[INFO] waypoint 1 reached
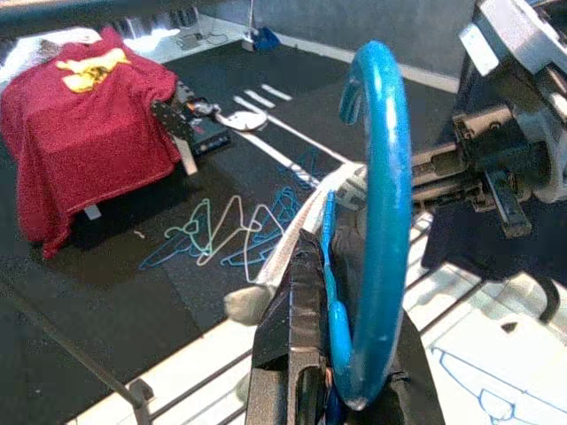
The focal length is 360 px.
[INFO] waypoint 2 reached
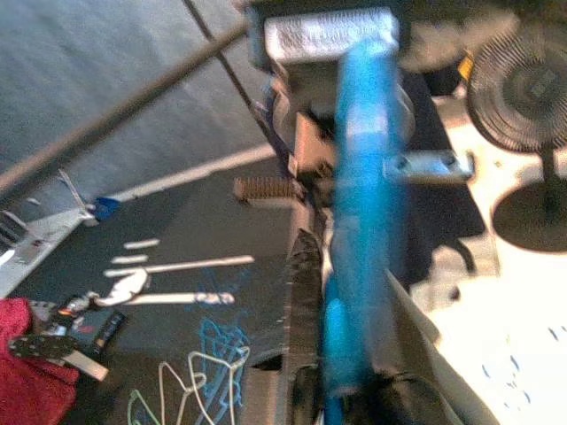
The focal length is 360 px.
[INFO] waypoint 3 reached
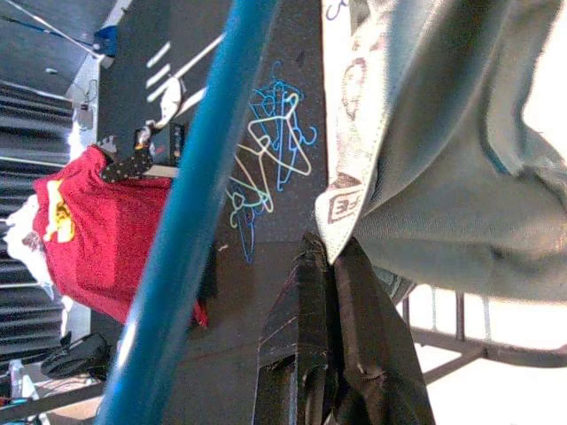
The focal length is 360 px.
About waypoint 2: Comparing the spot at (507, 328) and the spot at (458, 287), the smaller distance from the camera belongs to the spot at (507, 328).
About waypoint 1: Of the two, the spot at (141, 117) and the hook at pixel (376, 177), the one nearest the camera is the hook at pixel (376, 177).
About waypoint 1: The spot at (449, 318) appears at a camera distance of 1.066 m.
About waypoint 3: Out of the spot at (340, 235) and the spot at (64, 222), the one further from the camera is the spot at (64, 222).
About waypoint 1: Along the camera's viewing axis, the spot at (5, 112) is 1.420 m out.
